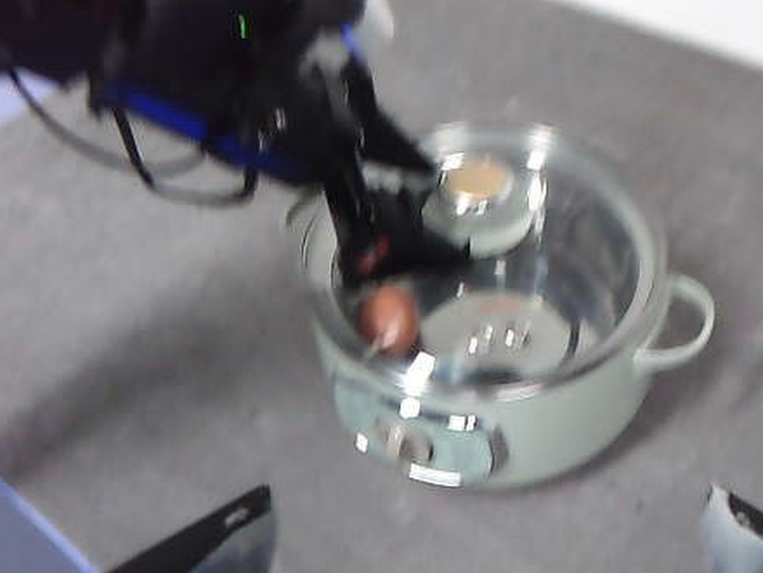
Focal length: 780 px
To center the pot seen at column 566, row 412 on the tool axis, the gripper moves 0.045 meters right and 0.131 meters down.
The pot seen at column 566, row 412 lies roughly 0.341 meters from the fingertips.
